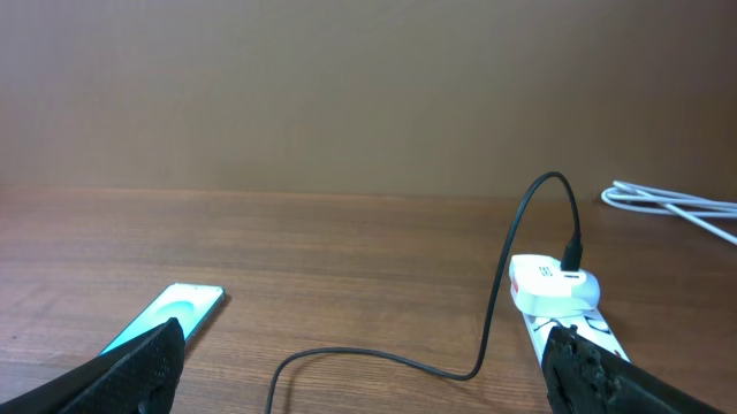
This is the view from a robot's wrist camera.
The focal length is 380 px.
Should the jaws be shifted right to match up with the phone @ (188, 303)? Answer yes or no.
No
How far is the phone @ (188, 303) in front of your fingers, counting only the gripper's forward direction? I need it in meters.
0.231 m or so.
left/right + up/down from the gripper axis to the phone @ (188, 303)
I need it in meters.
Move the gripper 0.182 m to the left and 0.177 m down.
